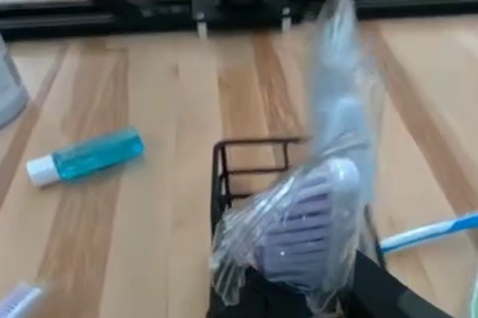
Input: Is there more horizontal room between the translucent blue bottle at (77, 160) and the right edge of the photo than between it and the left edge?
Output: Yes.
Input: Which image direction, left or right, takes a centred tool toward the translucent blue bottle at (77, 160)?
Output: Left.
